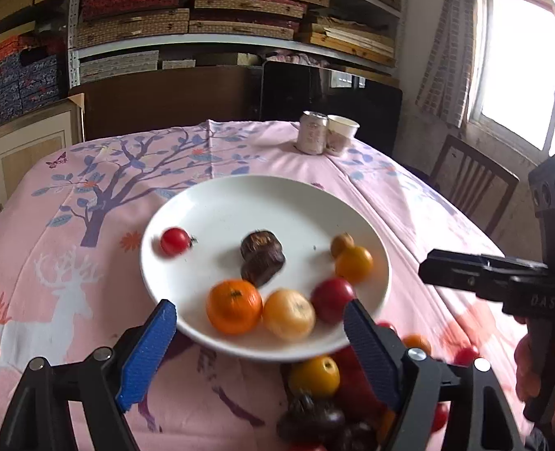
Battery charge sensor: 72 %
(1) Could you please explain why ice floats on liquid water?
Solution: Ice floats because it is less dense than liquid water.
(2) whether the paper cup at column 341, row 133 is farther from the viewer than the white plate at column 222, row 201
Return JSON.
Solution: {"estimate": true}
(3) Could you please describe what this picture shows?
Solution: A white plate holding several colourful fruits or vegetables sits on a table with a patterned pink tablecloth, with more produce in front of it and black gripper parts in view.
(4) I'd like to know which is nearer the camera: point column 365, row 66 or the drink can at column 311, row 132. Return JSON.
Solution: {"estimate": "drink can at column 311, row 132"}
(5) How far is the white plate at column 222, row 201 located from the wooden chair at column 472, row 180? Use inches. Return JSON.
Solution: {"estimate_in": 37.5}
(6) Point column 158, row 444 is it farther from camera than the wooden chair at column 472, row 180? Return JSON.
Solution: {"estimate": false}
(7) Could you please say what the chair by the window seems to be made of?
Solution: It seems to be made of dark wood.
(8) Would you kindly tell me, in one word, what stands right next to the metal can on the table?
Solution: Cup
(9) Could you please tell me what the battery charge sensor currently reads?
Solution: 72 %
